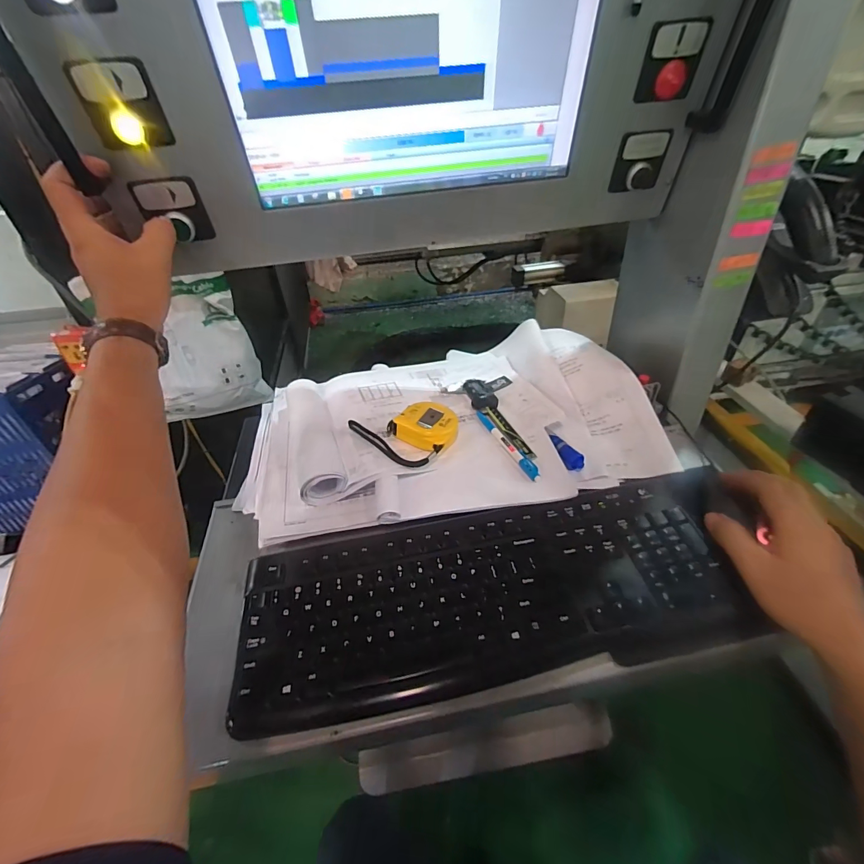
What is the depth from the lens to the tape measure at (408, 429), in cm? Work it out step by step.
Edges: (360, 437), (455, 413)
Actual size across the line of sight ≈ 11.8 cm
Size in pixels = √((455 − 360)² + (437 − 413)²) = 98 px
Focal length ≈ 400 px
Distance = focal length × actual size ÷ size in pixels = 400 × 11.8 ÷ 98 = 48.2 cm
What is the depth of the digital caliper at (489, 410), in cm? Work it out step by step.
Edges: (446, 386), (535, 457)
Actual size across the line of sight ≈ 15.2 cm
Size in pixels = √((535 − 446)² + (457 − 386)²) = 114 px
Distance = focal length × actual size ÷ size in pixels = 400 × 15.2 ÷ 114 = 53.3 cm
